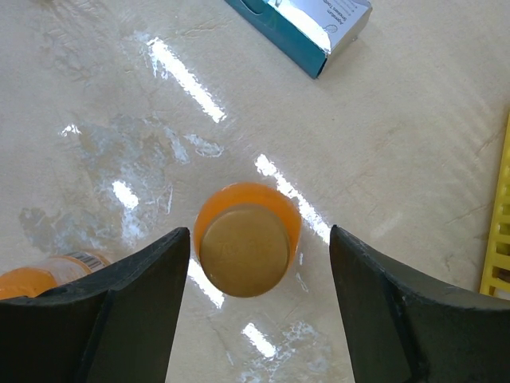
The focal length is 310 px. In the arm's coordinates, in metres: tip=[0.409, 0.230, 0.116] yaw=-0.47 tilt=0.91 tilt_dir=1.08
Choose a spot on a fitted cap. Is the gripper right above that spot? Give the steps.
Fitted cap: pixel (243, 250)
Where the gripper would land: (258, 234)
Gap right in the picture: about -0.006 m
Gap up in the picture: about -0.005 m
Picture right, in the arm's axes = (cos(yaw), sin(yaw)) = (cos(-0.47), sin(-0.47)) = (0.892, -0.453)
Picture up, in the arm's axes = (-sin(yaw), cos(yaw)) = (0.453, 0.892)
Move = gap right * picture right + gap up * picture up = -0.006 * (0.892, -0.453) + (-0.005) * (0.453, 0.892) = (-0.008, -0.002) m
Goal = tip + move = (0.409, 0.230) + (-0.008, -0.002) = (0.401, 0.228) m
Length of the move = sqrt((-0.008)^2 + (-0.002)^2) = 0.008 m
Lined up (within 0.02 m)? 0.008 < 0.02, so yes
